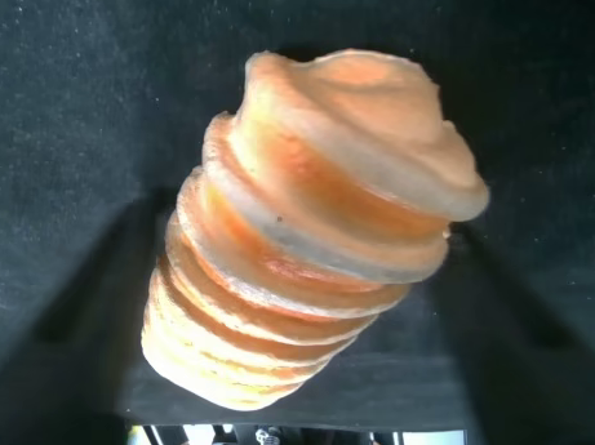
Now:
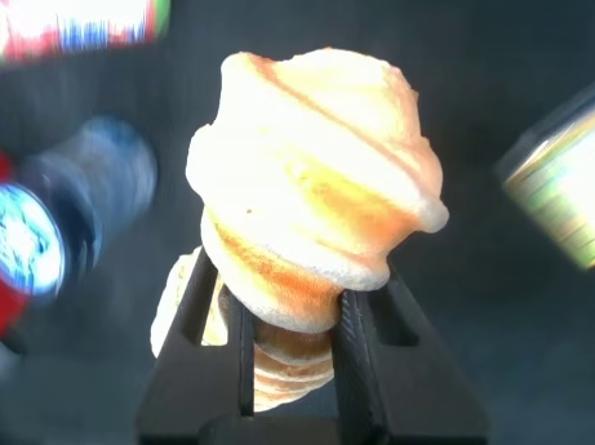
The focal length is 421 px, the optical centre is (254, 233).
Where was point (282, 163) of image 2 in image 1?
moved
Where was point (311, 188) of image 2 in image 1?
moved
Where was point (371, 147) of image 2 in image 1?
moved
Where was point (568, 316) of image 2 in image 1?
out of view
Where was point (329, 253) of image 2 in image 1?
moved
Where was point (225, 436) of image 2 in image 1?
on the gripper
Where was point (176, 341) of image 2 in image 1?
on the gripper
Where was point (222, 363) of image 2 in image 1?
on the gripper
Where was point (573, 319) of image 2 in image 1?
out of view
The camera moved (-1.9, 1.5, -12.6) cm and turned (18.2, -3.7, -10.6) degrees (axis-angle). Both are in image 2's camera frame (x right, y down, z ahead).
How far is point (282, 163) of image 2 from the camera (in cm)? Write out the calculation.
In image 1: it moved, so can't triangulate
Depth by eye ≈ 8.0 cm
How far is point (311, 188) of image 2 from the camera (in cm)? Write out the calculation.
In image 1: it moved, so can't triangulate
Depth by eye ≈ 8.0 cm
